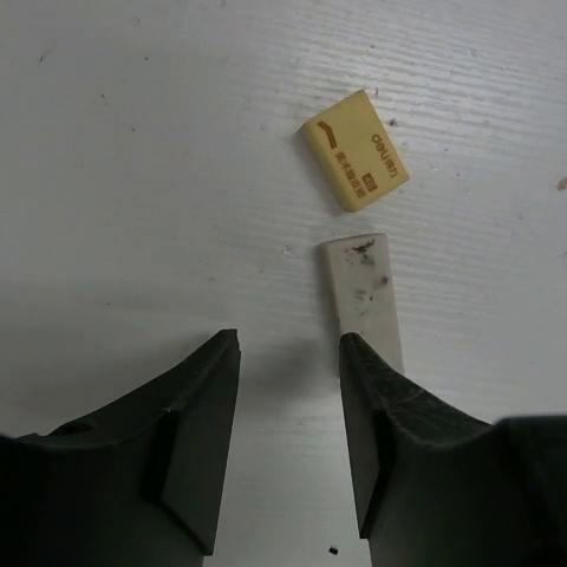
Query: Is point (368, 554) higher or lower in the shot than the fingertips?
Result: Lower.
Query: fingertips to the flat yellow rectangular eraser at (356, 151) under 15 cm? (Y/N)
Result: Y.
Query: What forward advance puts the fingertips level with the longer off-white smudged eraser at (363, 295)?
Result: 13 mm.
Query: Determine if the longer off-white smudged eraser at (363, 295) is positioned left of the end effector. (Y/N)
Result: N.
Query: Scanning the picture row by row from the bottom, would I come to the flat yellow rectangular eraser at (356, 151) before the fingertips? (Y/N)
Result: N.
